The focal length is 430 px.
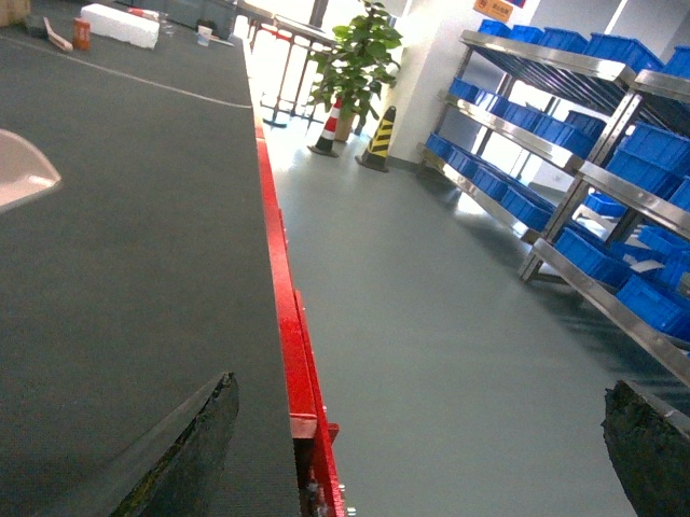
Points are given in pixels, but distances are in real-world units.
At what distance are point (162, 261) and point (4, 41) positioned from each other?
104.9 cm

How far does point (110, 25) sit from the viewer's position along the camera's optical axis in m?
1.594

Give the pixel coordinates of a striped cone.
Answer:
(377, 141)

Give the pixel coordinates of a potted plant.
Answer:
[361,49]

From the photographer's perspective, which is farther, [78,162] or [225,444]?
[78,162]

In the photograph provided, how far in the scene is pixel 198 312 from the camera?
0.504 meters

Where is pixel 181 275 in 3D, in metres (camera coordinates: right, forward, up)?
(-0.225, 0.558, -0.010)

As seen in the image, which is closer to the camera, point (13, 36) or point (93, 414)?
point (93, 414)

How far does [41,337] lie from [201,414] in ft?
1.380

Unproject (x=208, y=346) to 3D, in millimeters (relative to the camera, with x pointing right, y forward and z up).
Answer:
(-157, 463, -85)

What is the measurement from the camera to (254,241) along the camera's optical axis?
0.698m

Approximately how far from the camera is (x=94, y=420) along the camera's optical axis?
0.351 metres

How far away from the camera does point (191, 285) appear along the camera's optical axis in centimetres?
54.6

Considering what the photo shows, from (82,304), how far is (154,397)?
0.154 m

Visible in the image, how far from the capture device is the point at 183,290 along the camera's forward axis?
533 mm

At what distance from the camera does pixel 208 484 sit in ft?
0.282

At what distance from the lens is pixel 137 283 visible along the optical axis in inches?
20.28

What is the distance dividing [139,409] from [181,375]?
0.053 metres
